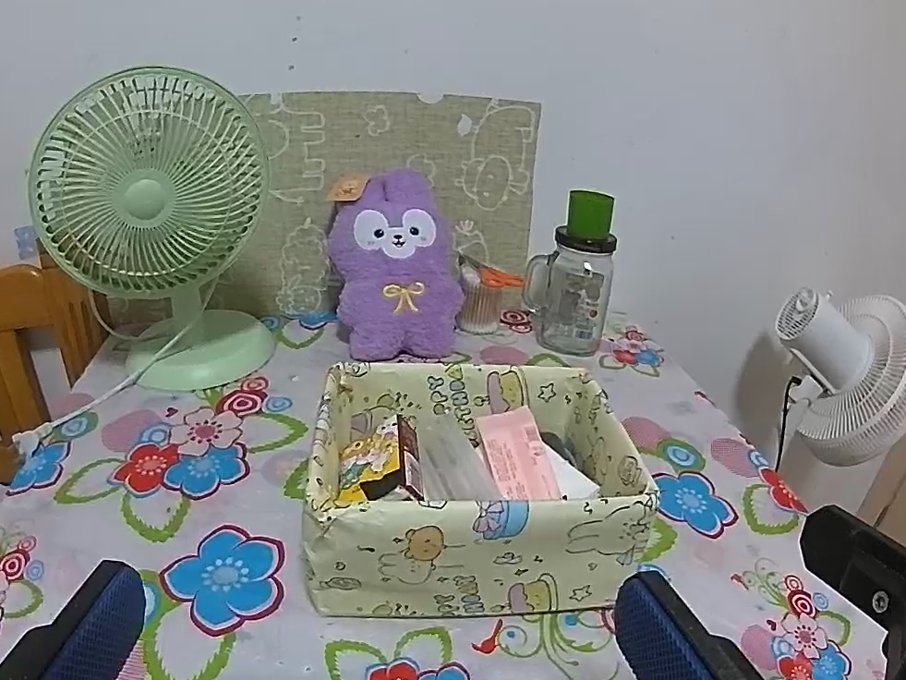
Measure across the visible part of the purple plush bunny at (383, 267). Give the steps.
Physical span: about 12.7 cm
Opposite edges: (339, 274), (453, 258)
Apparent span = sqrt((453 - 339)^2 + (274 - 258)^2) = 115 px
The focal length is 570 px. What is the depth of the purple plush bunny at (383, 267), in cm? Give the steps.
Distance = focal length * physical span / apparent span = 570 * 12.7 / 115 = 62.9 cm
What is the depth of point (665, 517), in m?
0.40
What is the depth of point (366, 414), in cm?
42.1
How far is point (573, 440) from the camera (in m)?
0.41
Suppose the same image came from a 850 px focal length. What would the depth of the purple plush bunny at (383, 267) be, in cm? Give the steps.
Distance = focal length * physical span / apparent span = 850 * 12.7 / 115 = 93.9 cm
